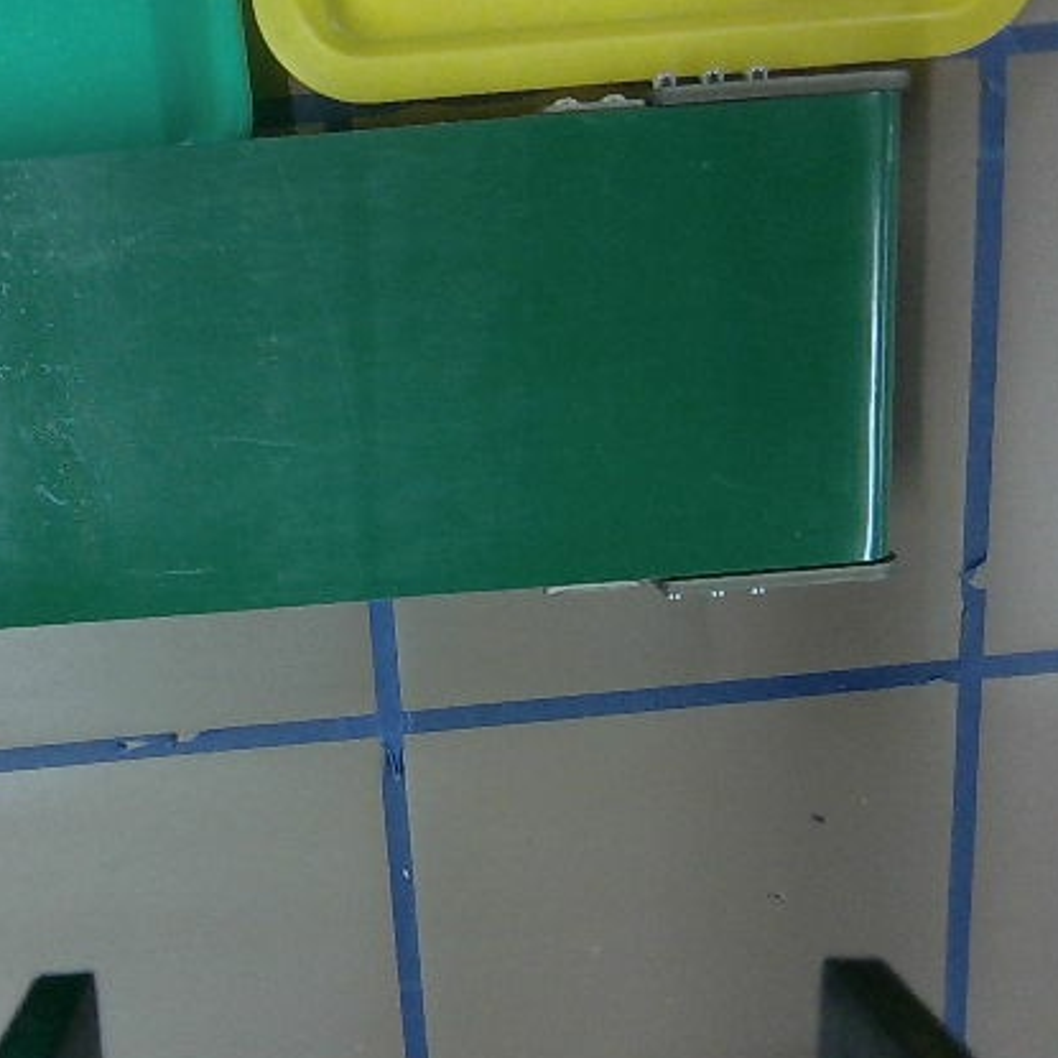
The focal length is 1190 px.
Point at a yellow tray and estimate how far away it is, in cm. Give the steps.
Pixel: (373, 29)
Edges: (261, 28), (1000, 28)
Size in pixels = 1000 - 261 = 739 px
Actual size ~ 24.7 cm
Distance = focal length * actual size / size in pixels = 1190 * 24.7 / 739 = 39.8 cm
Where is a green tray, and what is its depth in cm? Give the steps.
Pixel: (539, 350)
Edges: (203, 146), (237, 606)
Size in pixels = sqrt((237 - 203)**2 + (606 - 146)**2) = 461 px
Actual size ~ 14.7 cm
Distance = focal length * actual size / size in pixels = 1190 * 14.7 / 461 = 37.9 cm
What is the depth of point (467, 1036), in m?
0.53
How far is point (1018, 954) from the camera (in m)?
0.52
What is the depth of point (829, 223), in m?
0.37
